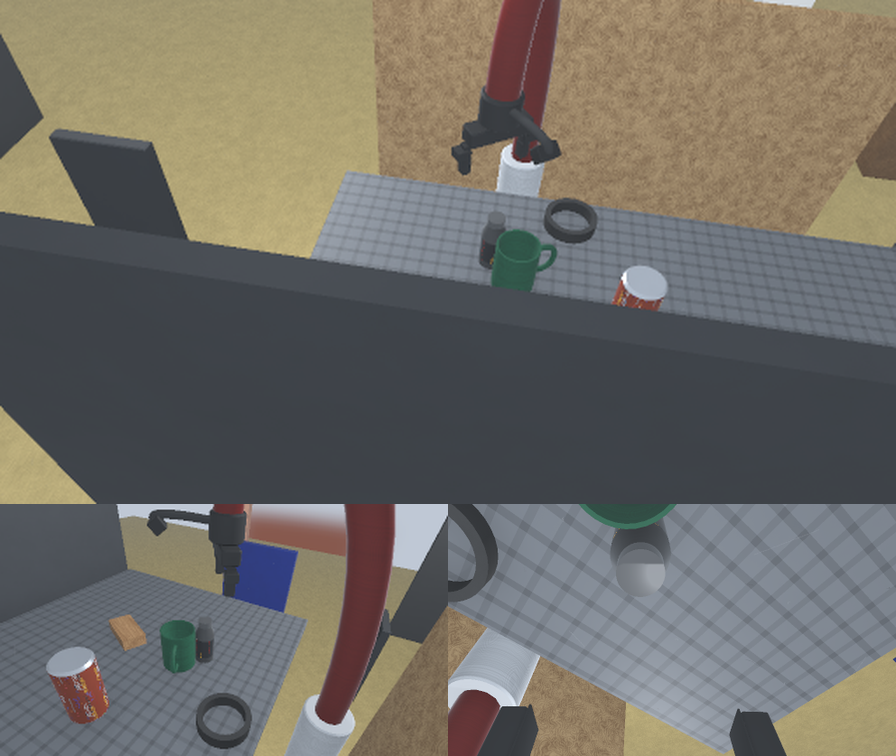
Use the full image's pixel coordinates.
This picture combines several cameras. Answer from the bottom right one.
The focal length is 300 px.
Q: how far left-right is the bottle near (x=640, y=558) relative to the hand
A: right 0.2 cm
